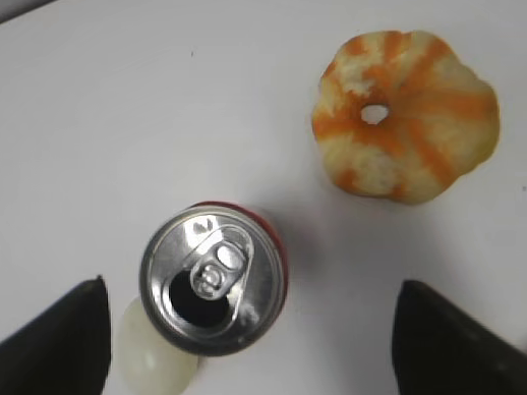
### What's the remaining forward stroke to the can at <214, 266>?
Approx. 6.1 centimetres.

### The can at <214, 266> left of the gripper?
Yes.

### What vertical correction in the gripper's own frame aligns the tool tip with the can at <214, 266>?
Down by 2.2 centimetres.

